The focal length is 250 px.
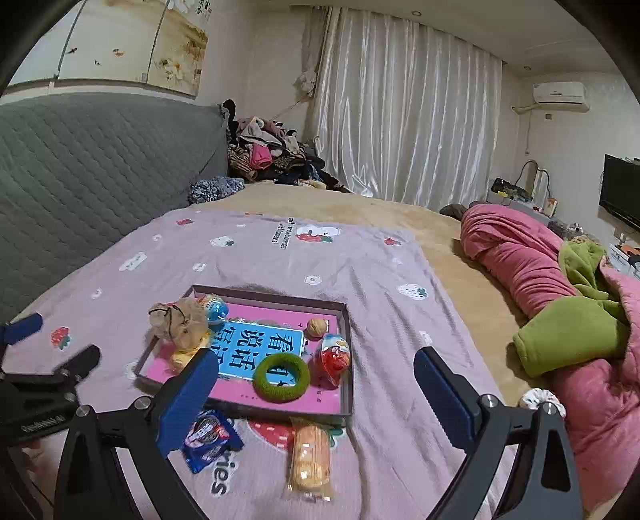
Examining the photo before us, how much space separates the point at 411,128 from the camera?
2.12m

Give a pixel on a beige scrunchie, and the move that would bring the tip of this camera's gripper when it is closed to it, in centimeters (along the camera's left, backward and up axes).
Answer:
(177, 322), offset (20.3, -18.1, -2.6)

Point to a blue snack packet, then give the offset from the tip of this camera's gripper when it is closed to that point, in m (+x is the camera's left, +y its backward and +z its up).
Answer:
(209, 436), offset (0.124, -0.089, -0.142)

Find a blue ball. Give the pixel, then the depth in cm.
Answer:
[217,309], 38.2 cm

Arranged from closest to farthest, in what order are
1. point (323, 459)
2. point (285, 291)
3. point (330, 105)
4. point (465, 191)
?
point (323, 459), point (285, 291), point (330, 105), point (465, 191)

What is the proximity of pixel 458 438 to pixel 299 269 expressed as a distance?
53.7 cm

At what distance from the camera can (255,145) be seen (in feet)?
5.30

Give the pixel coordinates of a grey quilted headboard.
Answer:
(79, 180)

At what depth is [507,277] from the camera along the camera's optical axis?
1.989 feet

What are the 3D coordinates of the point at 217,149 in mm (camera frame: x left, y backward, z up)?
(666, -1369, 860)

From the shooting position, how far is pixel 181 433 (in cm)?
6.7

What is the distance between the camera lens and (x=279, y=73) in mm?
1954

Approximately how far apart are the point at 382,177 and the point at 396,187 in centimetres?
21.1

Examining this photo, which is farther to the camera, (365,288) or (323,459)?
(365,288)

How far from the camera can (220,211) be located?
92.0cm

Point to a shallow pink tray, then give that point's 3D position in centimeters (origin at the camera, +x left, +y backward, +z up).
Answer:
(325, 399), at (-1.1, -30.7, -16.3)

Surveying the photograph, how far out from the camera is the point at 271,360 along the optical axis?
13.24 inches

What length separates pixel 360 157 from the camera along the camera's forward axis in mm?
2265

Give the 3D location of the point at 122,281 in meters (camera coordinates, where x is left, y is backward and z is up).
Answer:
(0.467, -0.449, -0.003)

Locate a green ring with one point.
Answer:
(281,377)

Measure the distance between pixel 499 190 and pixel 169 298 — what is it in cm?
336.9

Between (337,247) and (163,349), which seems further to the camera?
(337,247)

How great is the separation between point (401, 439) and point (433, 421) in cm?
5.6
